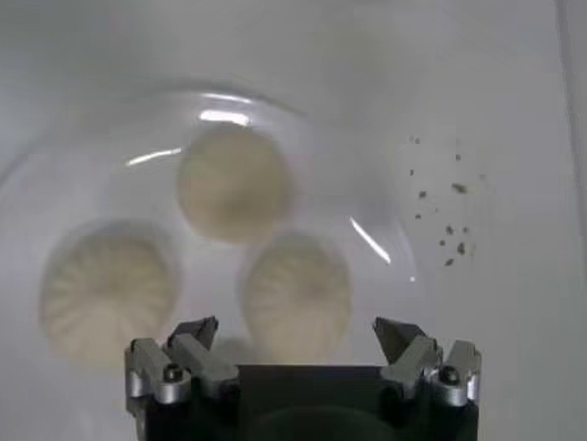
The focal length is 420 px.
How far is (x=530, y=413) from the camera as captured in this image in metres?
0.375

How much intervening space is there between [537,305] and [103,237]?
38.4cm

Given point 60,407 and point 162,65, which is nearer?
point 60,407

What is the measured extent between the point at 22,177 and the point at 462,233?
351mm

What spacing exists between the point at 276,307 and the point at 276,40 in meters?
0.223

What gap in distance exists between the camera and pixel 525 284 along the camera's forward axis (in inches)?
15.57

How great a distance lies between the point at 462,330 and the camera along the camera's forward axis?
0.367 meters

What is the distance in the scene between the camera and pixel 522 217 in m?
0.408

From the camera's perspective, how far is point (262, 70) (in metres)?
0.347

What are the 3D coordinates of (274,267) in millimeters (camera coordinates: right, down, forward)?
(-15, 36, 320)

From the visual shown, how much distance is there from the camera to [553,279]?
407 millimetres

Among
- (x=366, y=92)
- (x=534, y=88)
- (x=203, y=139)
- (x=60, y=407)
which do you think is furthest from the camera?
(x=534, y=88)

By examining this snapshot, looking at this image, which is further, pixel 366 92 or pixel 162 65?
pixel 366 92

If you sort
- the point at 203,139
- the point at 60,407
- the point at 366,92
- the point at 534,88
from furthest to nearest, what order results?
the point at 534,88
the point at 366,92
the point at 203,139
the point at 60,407

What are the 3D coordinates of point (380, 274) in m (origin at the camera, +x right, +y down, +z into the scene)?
(0.070, 0.044, 0.340)

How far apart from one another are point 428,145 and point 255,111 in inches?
6.70

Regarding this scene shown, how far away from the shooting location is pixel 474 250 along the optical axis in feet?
1.261

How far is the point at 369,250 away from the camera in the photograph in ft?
1.116

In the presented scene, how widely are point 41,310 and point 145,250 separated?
75 millimetres

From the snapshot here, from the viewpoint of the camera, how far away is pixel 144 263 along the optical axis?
0.951 feet

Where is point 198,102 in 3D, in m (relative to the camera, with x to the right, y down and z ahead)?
(-0.070, -0.085, 0.301)

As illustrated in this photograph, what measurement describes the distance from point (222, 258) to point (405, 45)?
265mm

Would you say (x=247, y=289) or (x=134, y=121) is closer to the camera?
(x=134, y=121)
